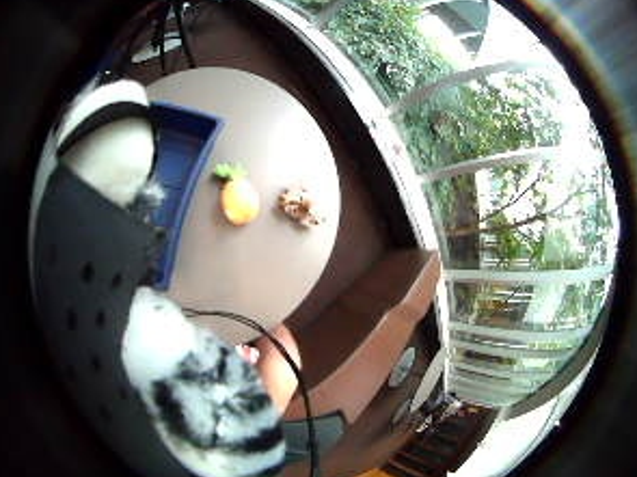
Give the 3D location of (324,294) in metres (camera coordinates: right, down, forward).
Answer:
(0.042, 0.379, 1.066)

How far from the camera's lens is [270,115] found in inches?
17.66

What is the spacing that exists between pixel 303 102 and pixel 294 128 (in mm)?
1024

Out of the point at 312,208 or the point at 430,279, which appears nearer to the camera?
the point at 312,208

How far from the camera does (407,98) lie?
0.90m

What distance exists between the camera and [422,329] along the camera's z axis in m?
1.89

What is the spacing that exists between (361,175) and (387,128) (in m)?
0.48

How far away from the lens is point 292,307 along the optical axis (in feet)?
1.52

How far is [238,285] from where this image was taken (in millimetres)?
391

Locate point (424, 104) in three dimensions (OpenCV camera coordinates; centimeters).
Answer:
(80.1, -102.7, 84.5)

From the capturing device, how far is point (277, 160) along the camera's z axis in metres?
0.46

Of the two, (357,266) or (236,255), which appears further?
(357,266)

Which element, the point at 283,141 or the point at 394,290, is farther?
the point at 394,290

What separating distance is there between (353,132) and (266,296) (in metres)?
1.38

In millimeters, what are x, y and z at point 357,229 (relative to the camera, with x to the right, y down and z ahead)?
(306, -68, 1262)

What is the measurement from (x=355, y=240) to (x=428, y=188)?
0.86m

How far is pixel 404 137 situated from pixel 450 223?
2.968ft

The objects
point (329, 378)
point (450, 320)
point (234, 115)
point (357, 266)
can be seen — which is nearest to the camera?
point (234, 115)

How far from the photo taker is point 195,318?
12.62 inches

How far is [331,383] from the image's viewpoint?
1.831 ft

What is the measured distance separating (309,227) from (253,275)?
219mm

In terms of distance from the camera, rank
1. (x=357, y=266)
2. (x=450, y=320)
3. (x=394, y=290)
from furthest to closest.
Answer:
(x=450, y=320) → (x=357, y=266) → (x=394, y=290)

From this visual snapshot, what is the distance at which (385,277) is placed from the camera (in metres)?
1.05
